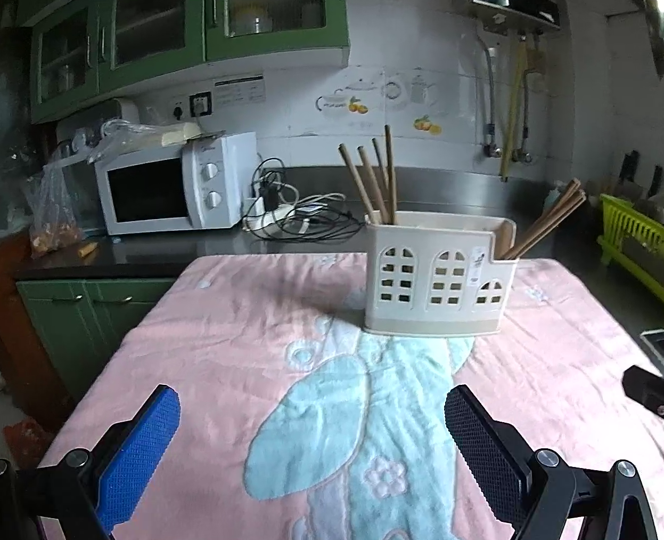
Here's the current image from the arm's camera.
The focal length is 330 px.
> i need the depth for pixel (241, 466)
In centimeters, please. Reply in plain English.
From where the picture was taken, pixel (241, 466) is about 23.5 centimeters away.
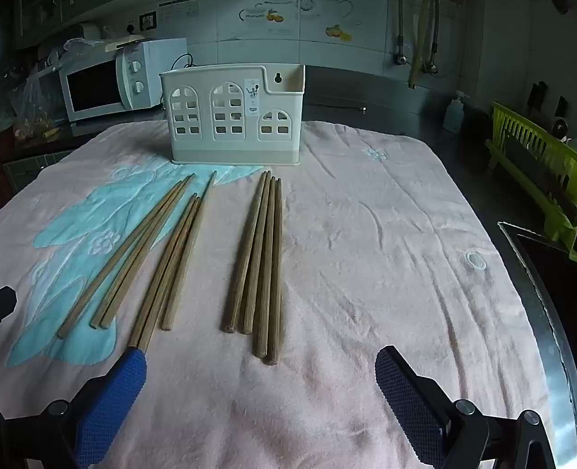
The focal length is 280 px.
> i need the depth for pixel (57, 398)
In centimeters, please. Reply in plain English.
From where the picture was taken, pixel (57, 398) is about 11.8 centimeters away.
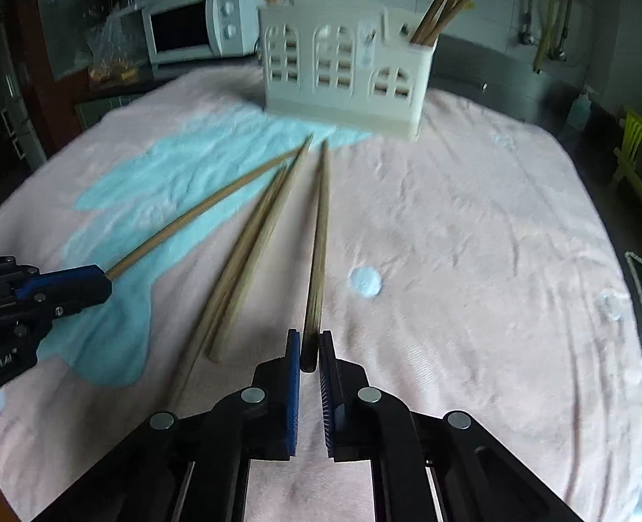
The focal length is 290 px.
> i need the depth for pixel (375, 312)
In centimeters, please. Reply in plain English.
From where the picture was taken, pixel (375, 312) is about 15.9 centimeters away.
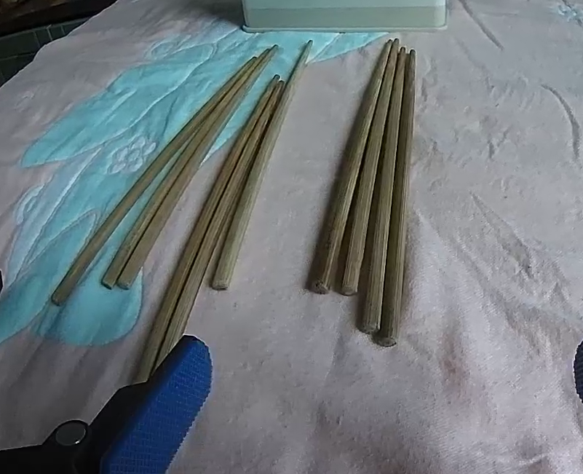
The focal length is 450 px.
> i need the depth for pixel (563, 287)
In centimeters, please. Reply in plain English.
From where the picture was taken, pixel (563, 287) is about 16.5 centimeters away.
